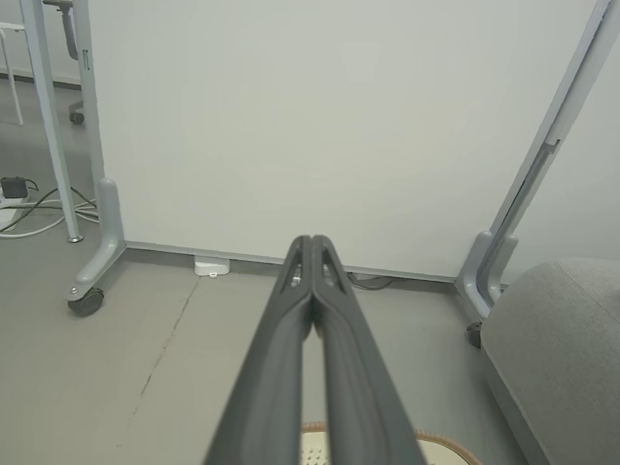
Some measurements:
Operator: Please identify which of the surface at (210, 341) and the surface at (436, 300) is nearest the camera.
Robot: The surface at (210, 341)
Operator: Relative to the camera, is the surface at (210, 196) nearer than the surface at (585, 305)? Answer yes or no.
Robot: No
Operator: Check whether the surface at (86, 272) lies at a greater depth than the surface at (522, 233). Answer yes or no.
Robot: No
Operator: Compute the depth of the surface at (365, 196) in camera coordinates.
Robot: 77 cm
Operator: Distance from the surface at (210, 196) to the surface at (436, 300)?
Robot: 70 cm
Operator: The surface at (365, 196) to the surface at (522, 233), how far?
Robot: 46 cm
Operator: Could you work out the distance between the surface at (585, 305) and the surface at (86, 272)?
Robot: 95 cm
